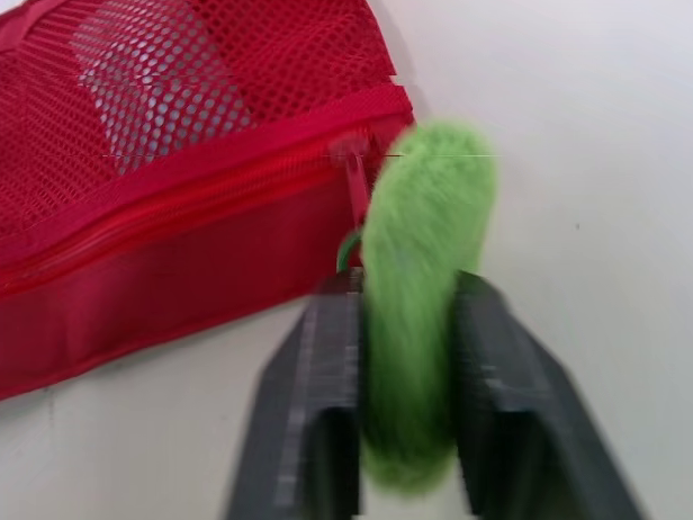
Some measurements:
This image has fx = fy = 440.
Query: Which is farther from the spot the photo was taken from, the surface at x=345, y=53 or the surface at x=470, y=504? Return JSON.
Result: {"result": "surface at x=345, y=53"}
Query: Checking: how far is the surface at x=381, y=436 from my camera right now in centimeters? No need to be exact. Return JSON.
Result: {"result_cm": 7}
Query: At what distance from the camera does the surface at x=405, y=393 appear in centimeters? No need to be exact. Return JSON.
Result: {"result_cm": 7}
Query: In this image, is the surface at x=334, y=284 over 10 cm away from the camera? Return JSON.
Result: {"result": false}
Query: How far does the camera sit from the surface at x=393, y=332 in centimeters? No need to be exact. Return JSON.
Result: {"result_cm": 7}
